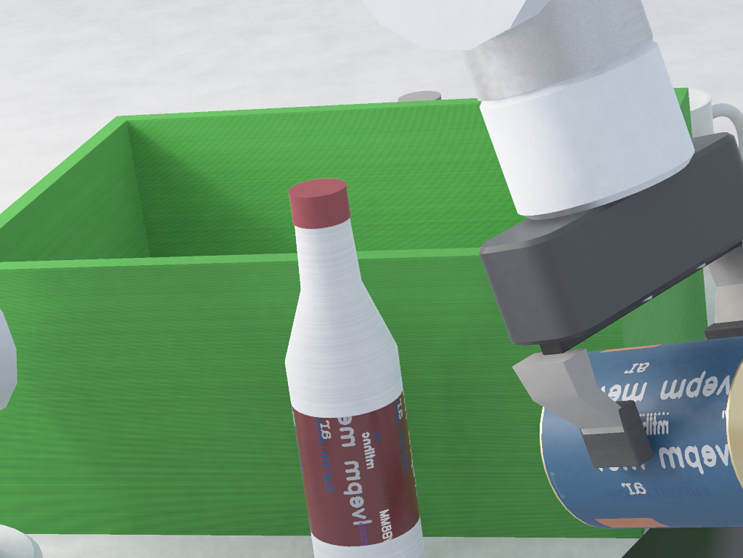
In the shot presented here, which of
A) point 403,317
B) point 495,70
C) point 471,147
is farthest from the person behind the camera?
point 471,147

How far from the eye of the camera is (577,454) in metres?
0.899

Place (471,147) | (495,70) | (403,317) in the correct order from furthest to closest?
(471,147), (403,317), (495,70)

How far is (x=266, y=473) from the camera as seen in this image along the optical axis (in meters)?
1.293

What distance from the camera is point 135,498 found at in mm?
1323

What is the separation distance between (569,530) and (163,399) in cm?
24.4

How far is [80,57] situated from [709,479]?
1.708 metres

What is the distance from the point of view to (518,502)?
1258mm

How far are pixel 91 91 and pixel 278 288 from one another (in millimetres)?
1121

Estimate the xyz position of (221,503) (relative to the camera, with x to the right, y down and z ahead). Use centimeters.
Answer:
(-8.7, 13.1, 130.9)

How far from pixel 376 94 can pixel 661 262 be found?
132.4cm

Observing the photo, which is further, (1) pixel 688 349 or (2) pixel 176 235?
(2) pixel 176 235

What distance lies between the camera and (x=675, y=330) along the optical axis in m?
1.378

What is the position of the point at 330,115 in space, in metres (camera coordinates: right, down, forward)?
(-0.028, -0.110, 1.515)

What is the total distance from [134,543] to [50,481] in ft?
0.208

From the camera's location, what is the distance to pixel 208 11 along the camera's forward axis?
2.597 m

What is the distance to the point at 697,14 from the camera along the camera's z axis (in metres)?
2.303

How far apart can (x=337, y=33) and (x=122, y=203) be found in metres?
0.909

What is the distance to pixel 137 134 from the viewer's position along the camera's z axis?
1.558 meters

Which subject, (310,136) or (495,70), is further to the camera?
(310,136)

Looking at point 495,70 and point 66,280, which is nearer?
point 495,70

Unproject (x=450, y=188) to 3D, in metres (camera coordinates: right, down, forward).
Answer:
(0.053, -0.061, 1.512)

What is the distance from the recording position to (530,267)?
0.837 metres
